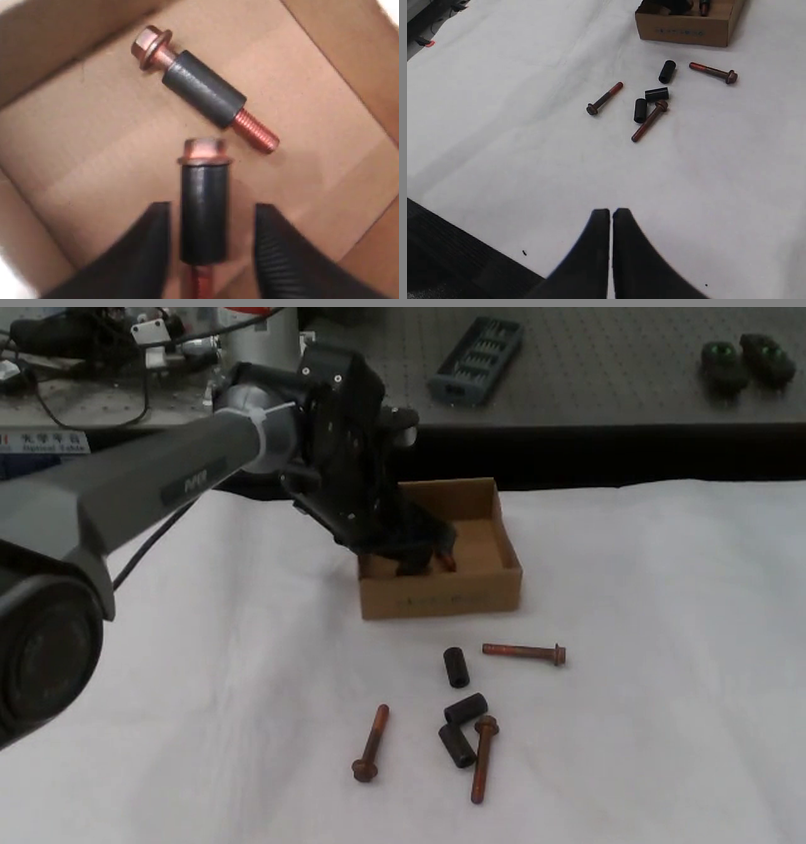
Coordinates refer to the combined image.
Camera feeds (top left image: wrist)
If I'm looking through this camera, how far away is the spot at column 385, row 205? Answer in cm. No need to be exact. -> 16 centimeters
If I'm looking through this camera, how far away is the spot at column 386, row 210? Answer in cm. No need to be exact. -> 16 centimeters
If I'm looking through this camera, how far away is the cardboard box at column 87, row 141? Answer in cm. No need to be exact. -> 14 centimeters
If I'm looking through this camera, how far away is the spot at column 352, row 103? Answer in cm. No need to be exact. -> 17 centimeters
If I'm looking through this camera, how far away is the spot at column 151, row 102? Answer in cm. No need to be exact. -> 15 centimeters
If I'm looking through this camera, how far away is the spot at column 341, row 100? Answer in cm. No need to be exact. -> 17 centimeters
